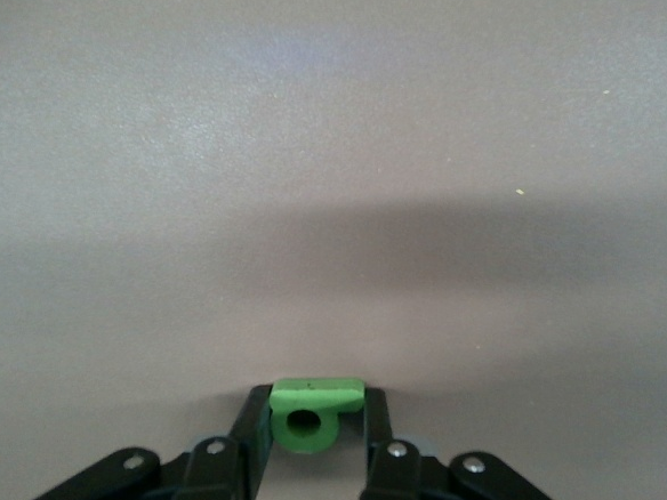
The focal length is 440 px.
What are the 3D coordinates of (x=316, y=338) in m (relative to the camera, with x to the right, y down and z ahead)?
(-0.006, 0.031, 0.153)

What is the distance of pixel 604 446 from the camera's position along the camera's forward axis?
6.07 inches

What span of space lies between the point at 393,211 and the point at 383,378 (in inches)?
2.30

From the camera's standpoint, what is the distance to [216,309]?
0.503ft

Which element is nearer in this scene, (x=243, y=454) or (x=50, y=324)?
(x=243, y=454)

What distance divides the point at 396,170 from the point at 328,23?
0.05 metres

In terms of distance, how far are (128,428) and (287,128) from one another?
0.12 meters

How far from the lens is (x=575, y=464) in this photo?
156 mm

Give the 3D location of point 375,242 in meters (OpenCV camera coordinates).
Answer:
(0.014, -0.002, 0.147)

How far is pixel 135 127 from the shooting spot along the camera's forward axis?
0.14 meters

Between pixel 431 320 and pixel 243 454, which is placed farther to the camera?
pixel 431 320

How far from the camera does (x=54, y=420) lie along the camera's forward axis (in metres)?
0.16

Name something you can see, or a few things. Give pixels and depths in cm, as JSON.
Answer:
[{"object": "dark green rounded letter", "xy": [312, 411], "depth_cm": 14.8}]

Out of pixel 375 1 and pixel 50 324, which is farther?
pixel 50 324

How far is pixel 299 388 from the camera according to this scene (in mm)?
149

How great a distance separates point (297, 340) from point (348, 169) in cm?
6.1

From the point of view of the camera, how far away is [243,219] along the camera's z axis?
14.8cm

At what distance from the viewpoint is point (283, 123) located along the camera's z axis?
0.468 feet
